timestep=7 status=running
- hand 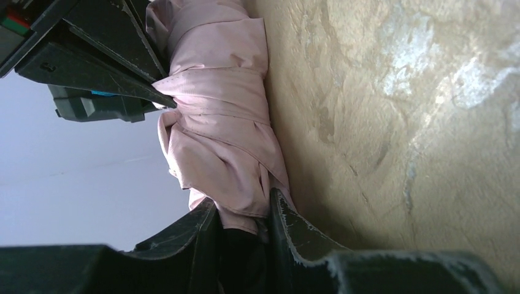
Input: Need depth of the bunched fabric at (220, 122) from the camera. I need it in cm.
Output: 14.3
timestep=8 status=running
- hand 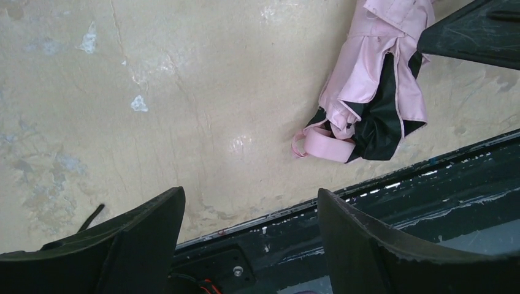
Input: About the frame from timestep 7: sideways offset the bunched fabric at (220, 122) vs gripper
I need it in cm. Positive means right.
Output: -1.6
